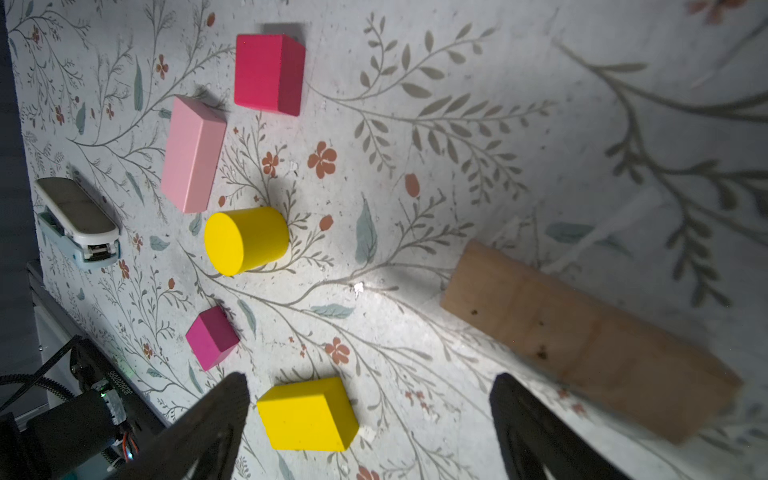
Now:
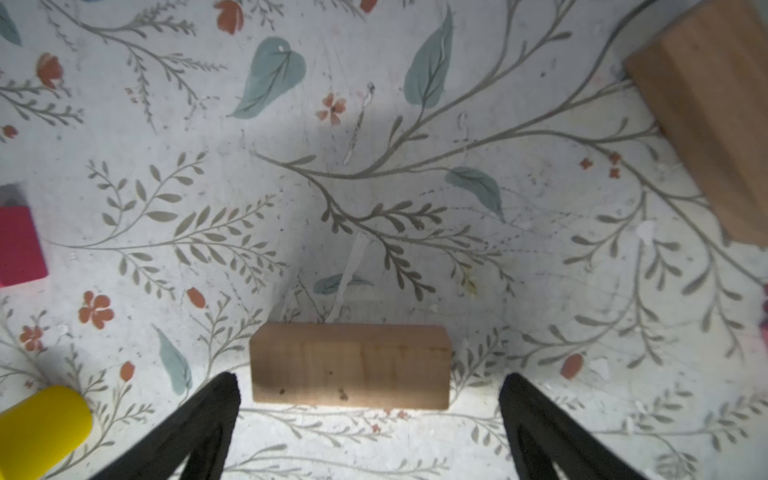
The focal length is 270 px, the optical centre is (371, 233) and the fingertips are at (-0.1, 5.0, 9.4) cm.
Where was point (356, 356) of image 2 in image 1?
[585, 323]
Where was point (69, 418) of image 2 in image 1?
[274, 237]
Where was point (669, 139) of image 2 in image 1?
out of view
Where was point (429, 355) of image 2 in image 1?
[696, 376]
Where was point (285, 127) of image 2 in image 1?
[624, 15]
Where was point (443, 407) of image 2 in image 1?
[671, 439]
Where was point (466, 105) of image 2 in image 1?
out of view
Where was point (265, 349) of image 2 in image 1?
[480, 264]
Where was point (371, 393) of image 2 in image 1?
[579, 369]
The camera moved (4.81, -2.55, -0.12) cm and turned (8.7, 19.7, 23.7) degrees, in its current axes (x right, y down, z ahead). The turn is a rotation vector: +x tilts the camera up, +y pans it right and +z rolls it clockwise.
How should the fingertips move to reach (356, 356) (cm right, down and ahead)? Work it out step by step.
Match in image 1: (585, 323)
Lens distortion: small
Without the rotation = (585, 323) rotated by (-8.7, -19.7, -23.7) degrees = (490, 284)
Shift in x = 490 − 356 = 134 px
Pixels from centre = 490 − 371 = 119 px
Depth = (focal length × move right − pixels from centre × move ahead) / shift = (270 × 4.81 − 119 × (-0.12)) / 134 = (1298.7 − (-14.28)) / 134 = 1312.98 / 134 = 9.8 cm
Right of the camera ≈ -0.5 cm
Down from the camera ≈ 4.2 cm
From the fingertips = (right, down, depth) − fingertips = (-0.5, 4.2, 9.8) − (-0.1, 5.0, 9.4) = (-0.4, -0.8, 0.4) cm
Between the fingers? maybe
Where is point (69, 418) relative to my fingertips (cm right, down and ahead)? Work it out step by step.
Match in image 1: (274, 237)
Lens distortion: small
Without the rotation = (274, 237) rotated by (-8.7, -19.7, -23.7) degrees = (170, 354)
Shift in x = 170 − 69 = 101 px
Pixels from centre = 170 − 371 = -201 px
Depth = (focal length × move right − pixels from centre × move ahead) / shift = (270 × 4.81 − (-201) × (-0.12)) / 101 = (1298.7 − 24.12) / 101 = 1274.58 / 101 = 12.6 cm
Right of the camera ≈ -14.2 cm
Down from the camera ≈ 8.1 cm
From the fingertips = (right, down, depth) − fingertips = (-14.2, 8.1, 12.6) − (-0.1, 5.0, 9.4) = (-14.1, 3.1, 3.2) cm
Between the fingers? no
